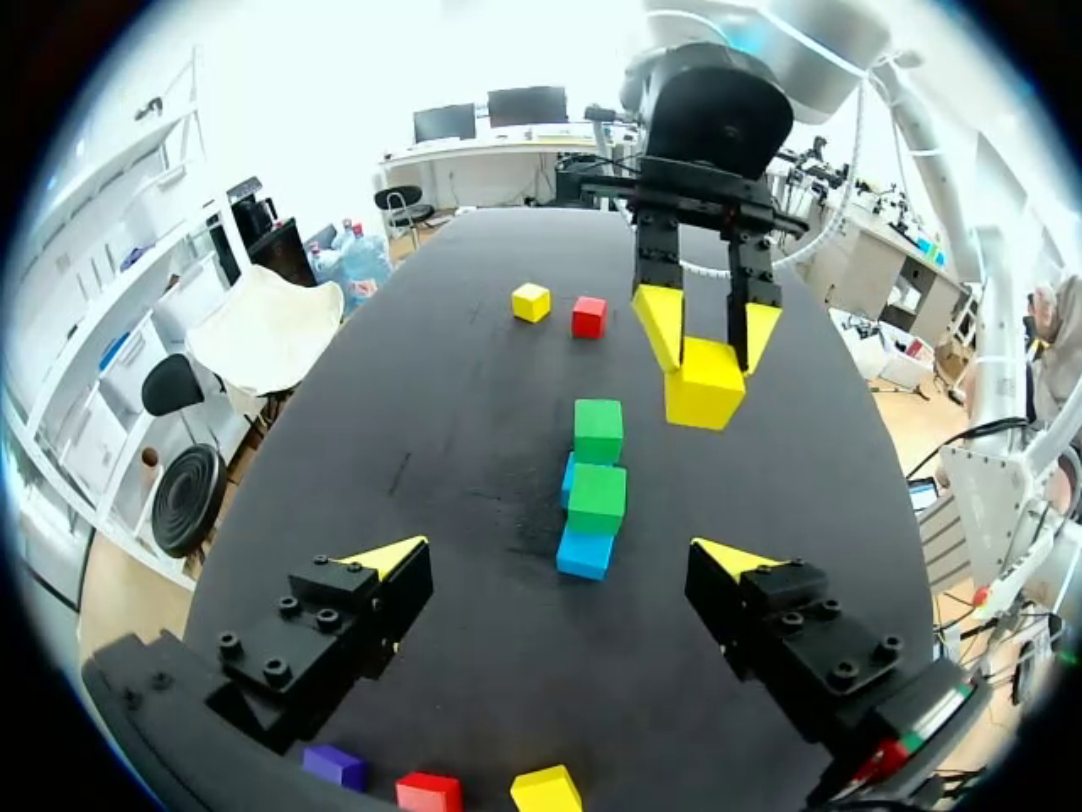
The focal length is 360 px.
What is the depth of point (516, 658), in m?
0.180
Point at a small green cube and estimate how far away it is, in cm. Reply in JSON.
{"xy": [599, 418], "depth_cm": 22.6}
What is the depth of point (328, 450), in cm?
27.9
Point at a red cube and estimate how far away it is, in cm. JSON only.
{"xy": [592, 312], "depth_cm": 35.0}
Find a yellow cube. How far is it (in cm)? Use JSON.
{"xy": [704, 389], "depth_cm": 14.7}
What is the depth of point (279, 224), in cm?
114.0
